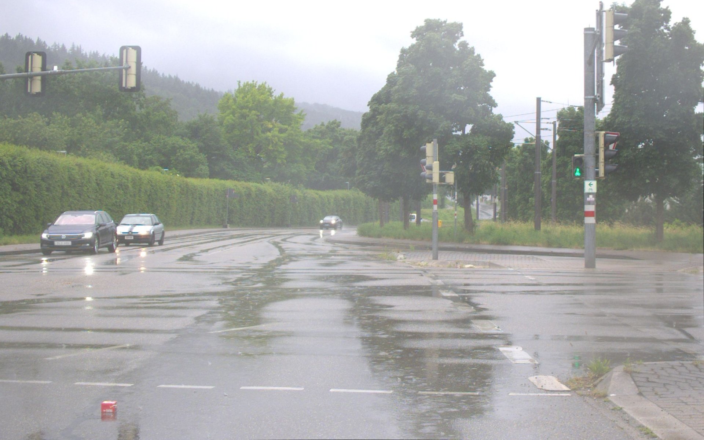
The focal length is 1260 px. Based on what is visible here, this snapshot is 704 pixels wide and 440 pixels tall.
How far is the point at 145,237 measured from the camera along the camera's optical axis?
51973 millimetres

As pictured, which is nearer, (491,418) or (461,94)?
(491,418)

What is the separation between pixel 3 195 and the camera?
168 feet

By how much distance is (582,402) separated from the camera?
31.4 ft

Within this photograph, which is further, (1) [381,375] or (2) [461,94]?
(2) [461,94]

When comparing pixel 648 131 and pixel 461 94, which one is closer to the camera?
pixel 648 131

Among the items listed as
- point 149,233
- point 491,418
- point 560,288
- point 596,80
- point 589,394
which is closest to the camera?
point 491,418

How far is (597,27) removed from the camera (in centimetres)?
3156

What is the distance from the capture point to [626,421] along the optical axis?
8.90m

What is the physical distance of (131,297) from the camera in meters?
19.5

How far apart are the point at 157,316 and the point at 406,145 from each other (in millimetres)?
36926

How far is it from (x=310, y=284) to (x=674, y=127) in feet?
81.7

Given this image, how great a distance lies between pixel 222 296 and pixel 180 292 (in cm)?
94

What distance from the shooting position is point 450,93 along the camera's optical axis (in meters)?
52.9

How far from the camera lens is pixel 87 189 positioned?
62.5 metres

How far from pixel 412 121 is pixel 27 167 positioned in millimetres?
16447

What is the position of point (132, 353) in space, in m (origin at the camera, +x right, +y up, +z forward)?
(-2.19, -1.38, 12.64)

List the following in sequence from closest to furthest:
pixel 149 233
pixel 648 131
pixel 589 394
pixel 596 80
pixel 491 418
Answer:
pixel 491 418
pixel 589 394
pixel 596 80
pixel 648 131
pixel 149 233

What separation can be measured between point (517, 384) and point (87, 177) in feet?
177

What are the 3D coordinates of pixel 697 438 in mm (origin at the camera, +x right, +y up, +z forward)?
(2227, -1418, 8053)

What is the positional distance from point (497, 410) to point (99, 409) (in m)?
2.93

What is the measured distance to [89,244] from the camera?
4166cm

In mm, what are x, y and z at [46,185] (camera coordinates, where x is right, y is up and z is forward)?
(-13277, 1318, 55012)
